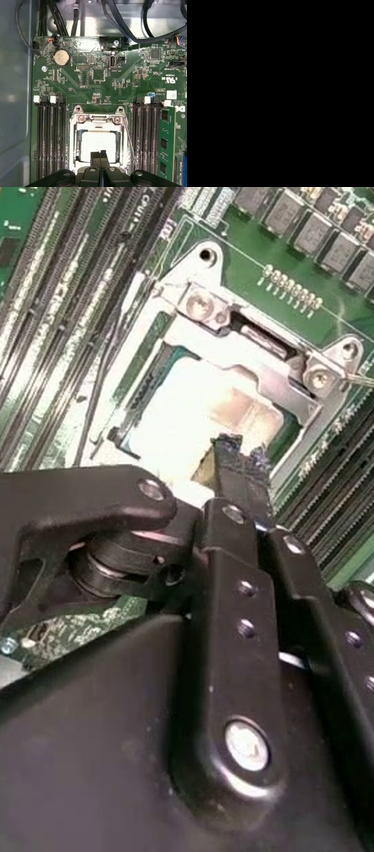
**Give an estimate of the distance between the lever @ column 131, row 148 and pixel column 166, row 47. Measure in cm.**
Approx. 13.9 cm.

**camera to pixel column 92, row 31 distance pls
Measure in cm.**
Approx. 21.9 cm.

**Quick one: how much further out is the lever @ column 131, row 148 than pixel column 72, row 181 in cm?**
Approx. 10.2 cm.

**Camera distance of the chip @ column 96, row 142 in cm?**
Approx. 19.4 cm.

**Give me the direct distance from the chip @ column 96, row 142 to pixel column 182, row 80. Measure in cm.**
Approx. 13.7 cm.

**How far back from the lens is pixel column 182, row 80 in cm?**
Approx. 20.3 cm.

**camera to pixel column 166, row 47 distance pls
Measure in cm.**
Approx. 20.4 cm.

